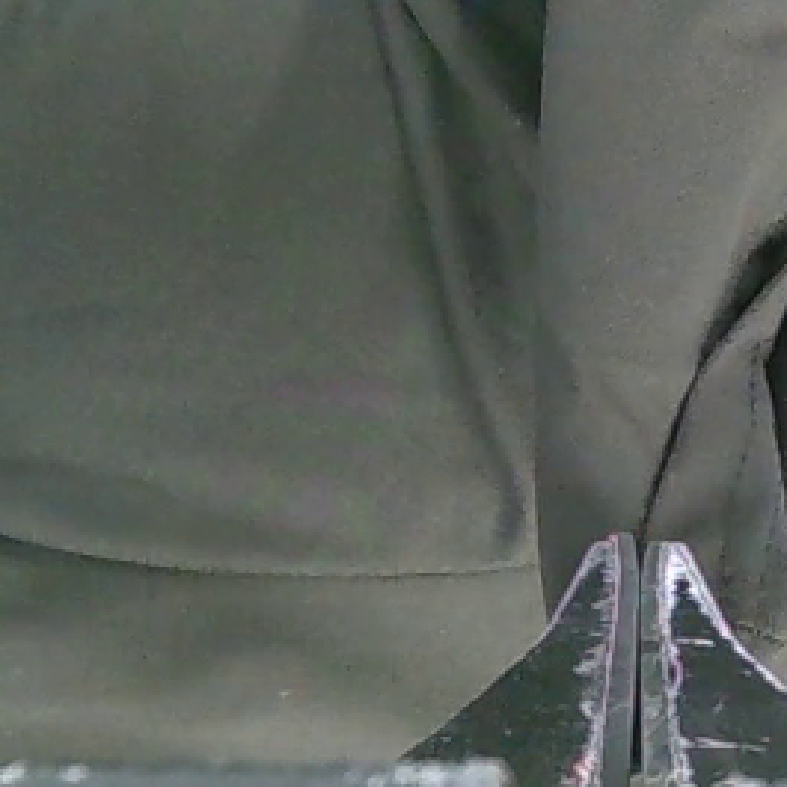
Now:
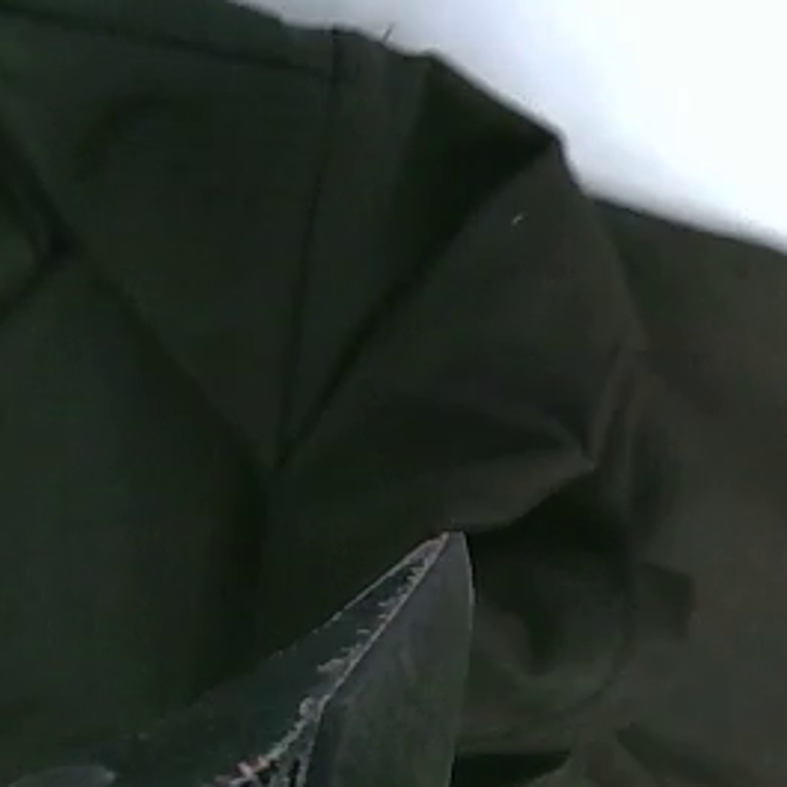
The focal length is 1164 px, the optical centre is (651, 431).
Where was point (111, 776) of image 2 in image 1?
on the gripper
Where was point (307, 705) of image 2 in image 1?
on the gripper
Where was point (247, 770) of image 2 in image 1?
on the gripper
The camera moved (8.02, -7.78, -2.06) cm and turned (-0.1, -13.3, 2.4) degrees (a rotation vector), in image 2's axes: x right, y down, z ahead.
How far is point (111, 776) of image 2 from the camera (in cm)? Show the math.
Same point in image 1: it moves with the camera, so can't triangulate
Estimated depth: about 7.7 cm
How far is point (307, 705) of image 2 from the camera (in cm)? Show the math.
Same point in image 1: it moves with the camera, so can't triangulate
Estimated depth: about 9.2 cm
